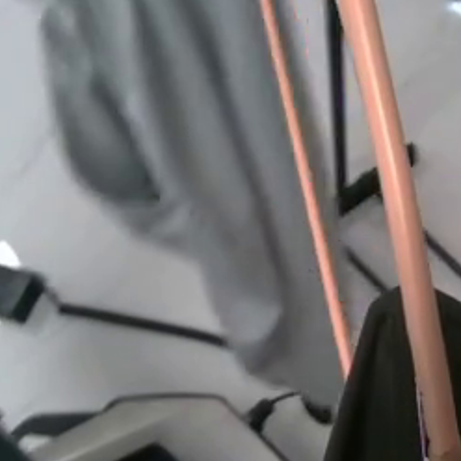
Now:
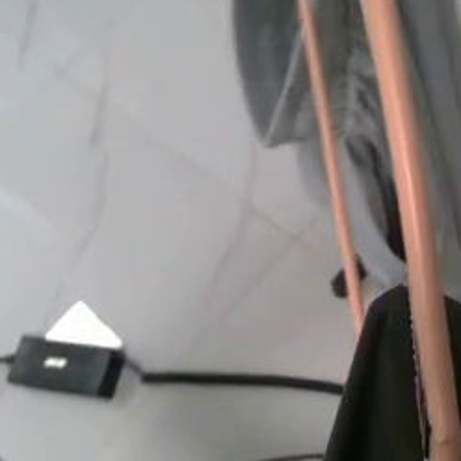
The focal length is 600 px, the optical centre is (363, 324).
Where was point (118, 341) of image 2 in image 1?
[38, 271]
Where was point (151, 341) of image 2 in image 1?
[70, 277]
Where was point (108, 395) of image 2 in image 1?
[22, 318]
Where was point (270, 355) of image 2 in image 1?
[189, 309]
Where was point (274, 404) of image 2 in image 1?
[184, 354]
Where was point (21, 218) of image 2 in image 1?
out of view
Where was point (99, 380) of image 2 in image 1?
[14, 302]
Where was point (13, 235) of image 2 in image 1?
out of view
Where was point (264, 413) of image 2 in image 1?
[174, 361]
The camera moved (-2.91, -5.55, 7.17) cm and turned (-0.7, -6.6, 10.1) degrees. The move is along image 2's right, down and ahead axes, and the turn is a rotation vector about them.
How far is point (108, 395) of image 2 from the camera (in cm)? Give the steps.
Match in image 1: (22, 318)
Lens distortion: small
With the camera's turn undone = (22, 318) rotated by (0.7, 6.6, -10.1) degrees = (111, 362)
Parallax in y = 362 - 395 = -33 px
Pixels from centre = 362 - 324 = 38 px
Depth = (focal length · move down - pixels from centre · move ahead) / parallax = (600 · (-5.55) - 38 · 7.17) / (-33) = (-3330 - 272.46) / (-33) = -3602.46 / (-33) = 109.2 cm
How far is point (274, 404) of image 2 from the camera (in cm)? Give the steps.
Match in image 1: (184, 354)
Lens distortion: small
With the camera's turn undone = (184, 354) rotated by (0.7, 6.6, -10.1) degrees = (264, 370)
Parallax in y = 370 - 404 = -34 px
Pixels from centre = 370 - 324 = 46 px
Depth = (focal length · move down - pixels from centre · move ahead) / parallax = (600 · (-5.55) - 46 · 7.17) / (-34) = (-3330 - 329.82) / (-34) = -3659.82 / (-34) = 107.6 cm
